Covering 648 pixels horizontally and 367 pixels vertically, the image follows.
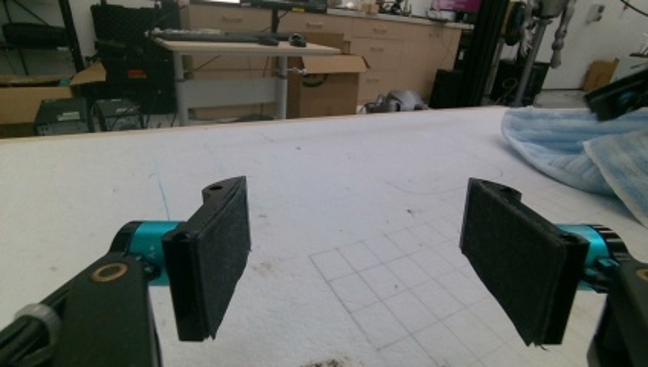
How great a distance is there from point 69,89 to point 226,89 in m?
1.014

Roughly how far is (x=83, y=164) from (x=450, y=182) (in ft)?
1.092

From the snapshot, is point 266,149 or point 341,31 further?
point 341,31

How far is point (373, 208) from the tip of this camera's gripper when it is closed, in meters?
0.152

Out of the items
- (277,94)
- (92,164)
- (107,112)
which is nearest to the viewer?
(92,164)

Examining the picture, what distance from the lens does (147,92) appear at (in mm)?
2225

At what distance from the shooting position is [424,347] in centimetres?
15.0

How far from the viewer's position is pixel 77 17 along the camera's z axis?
7.150ft

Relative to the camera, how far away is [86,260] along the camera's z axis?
0.179 metres

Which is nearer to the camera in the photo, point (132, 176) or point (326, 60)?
point (132, 176)

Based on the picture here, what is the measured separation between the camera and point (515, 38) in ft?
10.315

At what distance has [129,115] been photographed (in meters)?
1.392

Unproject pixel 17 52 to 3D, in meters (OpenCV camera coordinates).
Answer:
(-2.048, -0.870, 2.210)

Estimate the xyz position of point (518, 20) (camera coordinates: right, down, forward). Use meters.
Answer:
(1.825, -1.505, 3.052)

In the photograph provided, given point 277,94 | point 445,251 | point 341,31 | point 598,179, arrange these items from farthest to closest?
point 341,31 > point 277,94 > point 598,179 > point 445,251

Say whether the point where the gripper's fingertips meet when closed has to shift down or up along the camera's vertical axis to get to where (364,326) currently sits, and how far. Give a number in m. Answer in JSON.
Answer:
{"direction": "down", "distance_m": 0.062}

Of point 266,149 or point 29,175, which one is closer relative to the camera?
point 29,175

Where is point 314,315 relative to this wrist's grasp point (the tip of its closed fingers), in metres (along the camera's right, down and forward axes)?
(-0.015, 0.058, 0.048)

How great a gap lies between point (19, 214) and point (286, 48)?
1.581 metres

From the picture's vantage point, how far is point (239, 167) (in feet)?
1.011

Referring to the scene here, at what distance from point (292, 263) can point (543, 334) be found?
141 mm

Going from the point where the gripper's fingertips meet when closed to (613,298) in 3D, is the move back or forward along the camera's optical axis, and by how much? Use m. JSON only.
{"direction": "back", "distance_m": 0.052}

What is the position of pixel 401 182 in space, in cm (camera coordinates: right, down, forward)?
(7.3, 0.0, 30.8)

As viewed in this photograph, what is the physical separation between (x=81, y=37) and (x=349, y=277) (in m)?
2.825

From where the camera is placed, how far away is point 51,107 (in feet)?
4.684

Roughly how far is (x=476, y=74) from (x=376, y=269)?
1.591m

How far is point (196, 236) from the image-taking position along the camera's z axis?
6.7 cm
